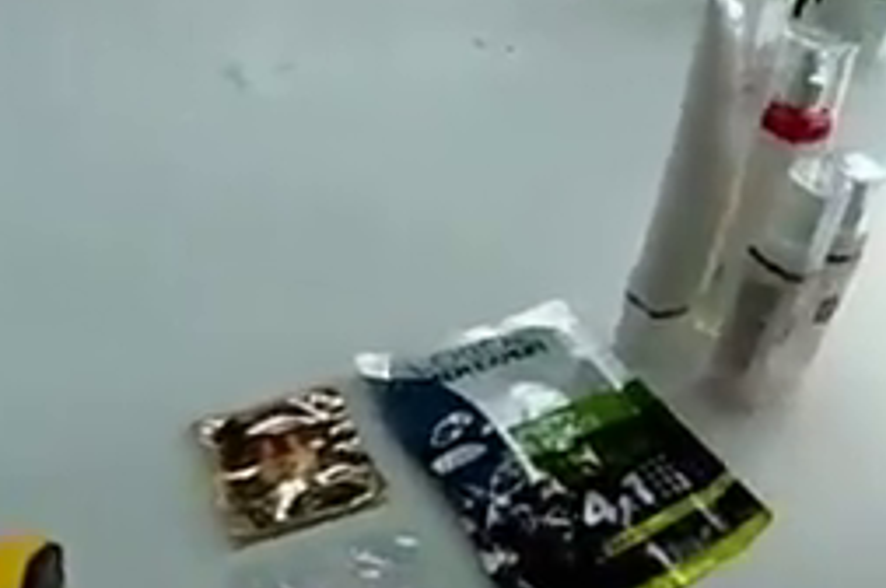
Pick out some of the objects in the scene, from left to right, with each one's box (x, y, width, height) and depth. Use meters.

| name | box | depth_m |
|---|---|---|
| brown foil packet | [196, 385, 189, 161] | 0.280 |
| bottle with red cap | [704, 28, 154, 301] | 0.309 |

